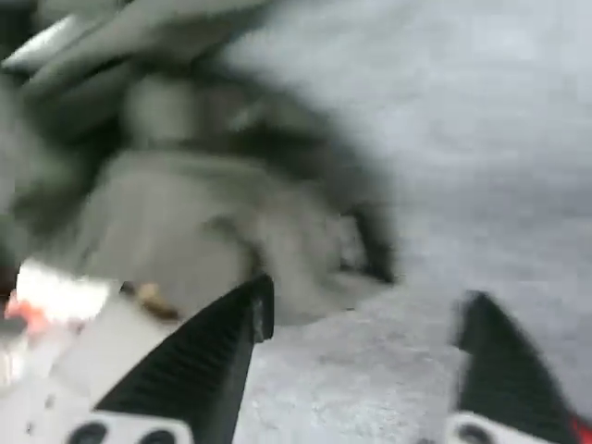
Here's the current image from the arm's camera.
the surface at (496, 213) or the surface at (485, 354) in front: the surface at (485, 354)
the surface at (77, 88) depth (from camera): 17.0 cm
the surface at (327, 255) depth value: 18.6 cm
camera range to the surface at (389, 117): 15.3 cm
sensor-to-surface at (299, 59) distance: 15.2 cm
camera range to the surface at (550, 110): 13.9 cm
